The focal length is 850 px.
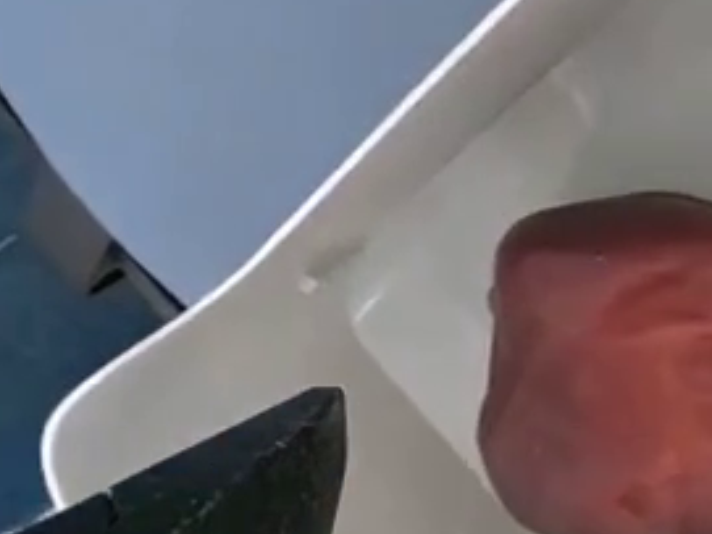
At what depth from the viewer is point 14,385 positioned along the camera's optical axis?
1.362ft

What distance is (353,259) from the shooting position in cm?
20.4

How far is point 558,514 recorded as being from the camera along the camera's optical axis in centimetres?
13.5

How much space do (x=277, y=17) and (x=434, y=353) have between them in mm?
84

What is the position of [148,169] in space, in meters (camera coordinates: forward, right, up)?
(0.230, -0.050, 0.024)

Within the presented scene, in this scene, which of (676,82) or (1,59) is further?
(1,59)

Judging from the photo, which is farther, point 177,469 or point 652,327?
point 652,327

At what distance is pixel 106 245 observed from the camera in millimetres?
236

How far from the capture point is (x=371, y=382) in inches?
7.96

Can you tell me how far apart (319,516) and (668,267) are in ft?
0.195

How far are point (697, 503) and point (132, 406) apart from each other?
0.101m

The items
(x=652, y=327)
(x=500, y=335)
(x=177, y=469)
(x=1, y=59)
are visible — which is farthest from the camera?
(x=1, y=59)

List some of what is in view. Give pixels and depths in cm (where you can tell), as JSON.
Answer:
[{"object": "white tub", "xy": [576, 32]}, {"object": "dark-red fruit", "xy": [702, 406], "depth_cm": 11.3}]

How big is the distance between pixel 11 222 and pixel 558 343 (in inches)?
12.51

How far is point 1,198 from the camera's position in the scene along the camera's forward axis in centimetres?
39.4

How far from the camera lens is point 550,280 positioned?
129 mm

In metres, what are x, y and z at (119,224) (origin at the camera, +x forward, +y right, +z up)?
(0.240, -0.059, 0.011)

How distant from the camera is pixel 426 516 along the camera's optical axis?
0.190 m
